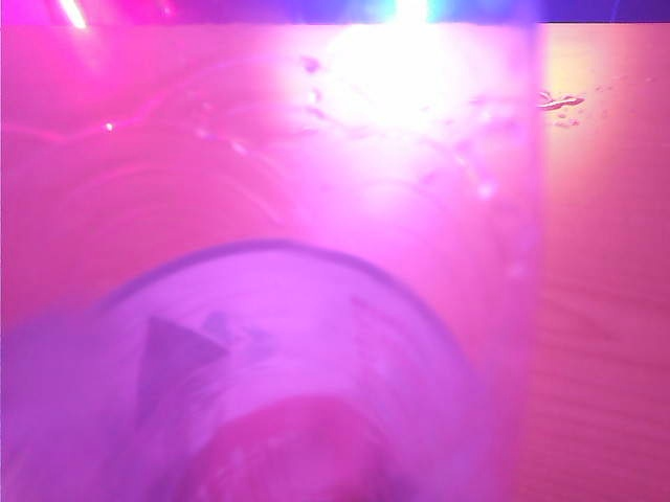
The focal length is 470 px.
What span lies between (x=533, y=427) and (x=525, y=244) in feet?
0.332

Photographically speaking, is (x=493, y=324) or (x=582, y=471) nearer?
(x=582, y=471)

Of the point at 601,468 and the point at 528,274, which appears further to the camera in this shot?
the point at 528,274

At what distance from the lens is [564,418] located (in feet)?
0.584

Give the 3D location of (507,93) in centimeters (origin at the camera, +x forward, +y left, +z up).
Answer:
(36.4, -12.6, 11.9)

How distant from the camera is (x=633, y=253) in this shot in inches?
9.17

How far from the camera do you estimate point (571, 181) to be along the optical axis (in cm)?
28.0

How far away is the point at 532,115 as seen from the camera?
33.8 cm

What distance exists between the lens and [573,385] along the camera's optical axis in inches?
7.37

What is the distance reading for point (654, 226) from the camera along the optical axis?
0.801 ft

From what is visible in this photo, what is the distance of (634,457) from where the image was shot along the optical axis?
0.164 m

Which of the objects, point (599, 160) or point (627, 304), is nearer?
point (627, 304)

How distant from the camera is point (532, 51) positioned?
41.0 centimetres

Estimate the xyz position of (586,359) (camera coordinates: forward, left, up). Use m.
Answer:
(0.195, -0.100, -0.045)

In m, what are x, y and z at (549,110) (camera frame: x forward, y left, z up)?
(0.341, -0.148, 0.099)

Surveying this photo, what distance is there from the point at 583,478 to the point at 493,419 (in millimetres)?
34

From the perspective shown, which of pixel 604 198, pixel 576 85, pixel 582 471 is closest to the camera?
pixel 582 471

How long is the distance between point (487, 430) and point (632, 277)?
0.349 ft

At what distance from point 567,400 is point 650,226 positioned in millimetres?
117

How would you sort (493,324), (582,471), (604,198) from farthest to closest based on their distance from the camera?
(604,198)
(493,324)
(582,471)

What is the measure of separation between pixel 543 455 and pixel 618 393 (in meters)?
0.040

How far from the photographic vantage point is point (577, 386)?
7.35 inches
